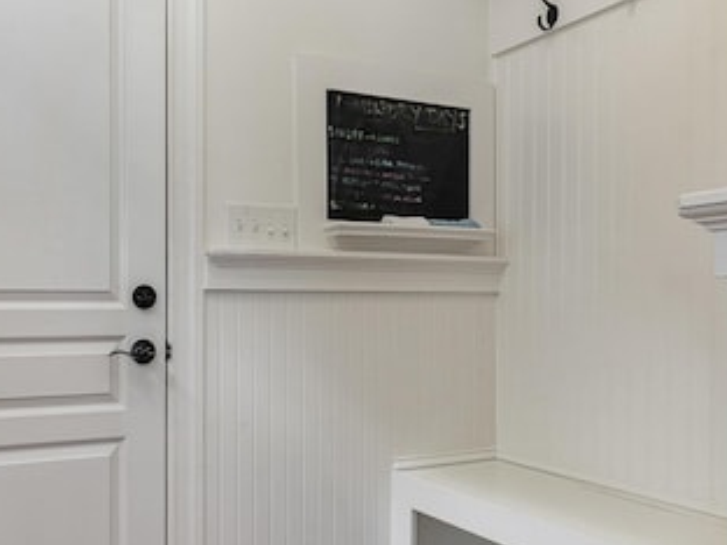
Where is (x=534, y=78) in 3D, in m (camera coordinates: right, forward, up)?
(0.50, 2.34, 0.59)

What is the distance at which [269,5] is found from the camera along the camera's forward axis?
200 centimetres

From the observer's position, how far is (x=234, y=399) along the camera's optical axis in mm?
1891

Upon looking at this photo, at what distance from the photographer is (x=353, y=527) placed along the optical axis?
208 centimetres

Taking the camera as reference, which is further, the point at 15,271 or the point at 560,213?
the point at 560,213

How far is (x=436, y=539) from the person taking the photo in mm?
2273

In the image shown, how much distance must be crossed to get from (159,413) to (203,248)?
0.45m

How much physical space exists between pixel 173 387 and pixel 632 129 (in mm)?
1395

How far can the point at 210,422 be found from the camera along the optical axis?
6.07ft

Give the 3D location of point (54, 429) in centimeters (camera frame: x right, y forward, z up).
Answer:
(-77, 164, -39)

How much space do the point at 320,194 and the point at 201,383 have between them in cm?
64

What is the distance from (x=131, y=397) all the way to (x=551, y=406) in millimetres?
1257

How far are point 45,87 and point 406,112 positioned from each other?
107 centimetres

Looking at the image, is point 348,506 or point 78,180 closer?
point 78,180

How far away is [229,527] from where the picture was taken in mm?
1860

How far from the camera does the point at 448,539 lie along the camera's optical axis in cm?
229

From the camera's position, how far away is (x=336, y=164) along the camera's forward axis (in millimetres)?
2093

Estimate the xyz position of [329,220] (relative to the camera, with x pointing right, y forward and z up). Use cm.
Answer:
(-11, 207, 15)

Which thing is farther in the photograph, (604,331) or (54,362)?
(604,331)

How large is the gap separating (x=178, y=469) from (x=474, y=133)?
1400 mm

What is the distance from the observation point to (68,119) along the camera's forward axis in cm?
169
